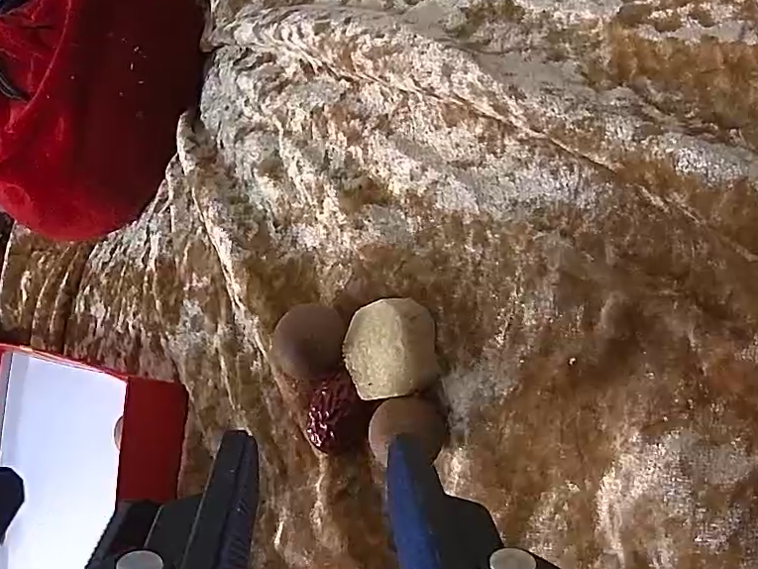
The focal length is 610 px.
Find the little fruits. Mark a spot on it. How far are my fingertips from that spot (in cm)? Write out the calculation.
Where the fingertips would meet: pixel (320, 461), depth ~ 12.9 cm
Little fruits: pixel (364, 370), depth ~ 18.0 cm
Ahead = object depth - fingertip depth = 18.0 - 12.9 = 5.1 cm
Right of the fingertips ~ 1.3 cm
Down from the fingertips ~ -1.4 cm
Straight-line distance = sqrt(ahead**2 + right**2 + down**2) = sqrt(5.1**2 + 1.3**2 + (-1.4)**2) = 5.4 cm
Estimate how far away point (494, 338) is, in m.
0.161
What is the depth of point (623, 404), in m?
0.132
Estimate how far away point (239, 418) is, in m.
0.227
